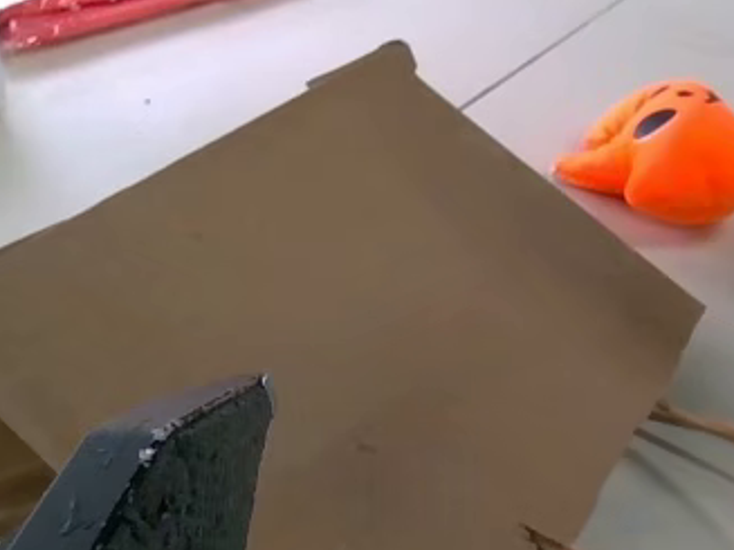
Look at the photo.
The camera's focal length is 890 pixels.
Prompt: What's the depth of point x=515, y=173 in this frame?
Response: 324mm

Prompt: Compared to point x=645, y=398, how much farther from the lens is point x=687, y=180?
Response: 82mm

Prompt: In three-dimensional space, how far apart are point x=663, y=317 and point x=645, y=398?
Response: 41mm

Prompt: What's the camera's distance to point x=39, y=367?
Response: 211mm

Prompt: Less than 600mm between the lens and point x=223, y=153? Return a boolean.
Response: true

Prompt: Point x=515, y=173 from point x=39, y=367, distance?
Response: 180mm

